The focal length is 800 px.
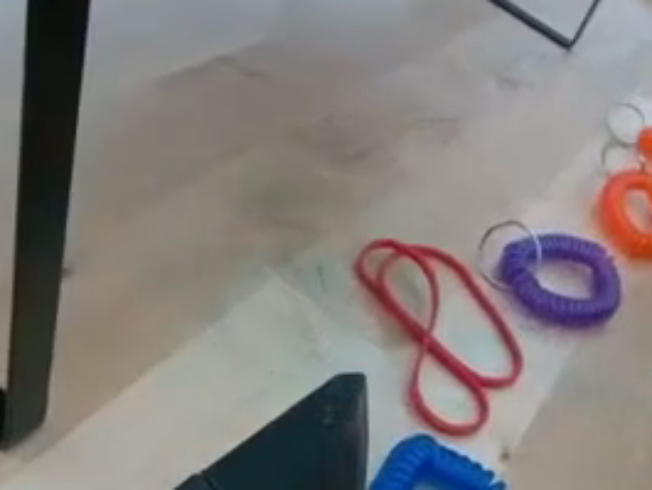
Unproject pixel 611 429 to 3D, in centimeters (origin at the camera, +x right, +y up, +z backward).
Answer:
(9.6, -6.2, -25.5)

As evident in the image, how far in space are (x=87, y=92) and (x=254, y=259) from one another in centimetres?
9.4

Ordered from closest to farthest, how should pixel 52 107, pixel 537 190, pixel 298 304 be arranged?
1. pixel 52 107
2. pixel 298 304
3. pixel 537 190

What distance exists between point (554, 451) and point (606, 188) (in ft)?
0.513

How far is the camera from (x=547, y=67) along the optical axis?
44.0cm

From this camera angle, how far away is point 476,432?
0.239m

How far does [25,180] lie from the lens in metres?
0.148

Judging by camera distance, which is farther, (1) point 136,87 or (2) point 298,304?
(1) point 136,87

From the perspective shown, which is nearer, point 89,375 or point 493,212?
point 89,375

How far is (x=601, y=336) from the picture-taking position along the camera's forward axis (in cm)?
28.7

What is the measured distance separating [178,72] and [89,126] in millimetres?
53

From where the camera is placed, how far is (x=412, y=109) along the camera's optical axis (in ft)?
1.188

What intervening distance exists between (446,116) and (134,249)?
6.78 inches

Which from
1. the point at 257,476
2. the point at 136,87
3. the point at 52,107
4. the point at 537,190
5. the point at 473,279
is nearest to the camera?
the point at 257,476

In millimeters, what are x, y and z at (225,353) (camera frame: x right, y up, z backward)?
(-28, -31, -234)

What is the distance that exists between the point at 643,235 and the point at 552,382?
4.24 inches

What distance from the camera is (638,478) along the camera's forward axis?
24.2 cm

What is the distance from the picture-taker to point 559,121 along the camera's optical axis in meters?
0.398

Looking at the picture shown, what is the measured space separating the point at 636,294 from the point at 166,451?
20.0 centimetres

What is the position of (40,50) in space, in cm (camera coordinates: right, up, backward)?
(-4.4, 3.0, -13.3)

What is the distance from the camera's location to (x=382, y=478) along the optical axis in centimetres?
20.8

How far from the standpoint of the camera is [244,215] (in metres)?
0.280
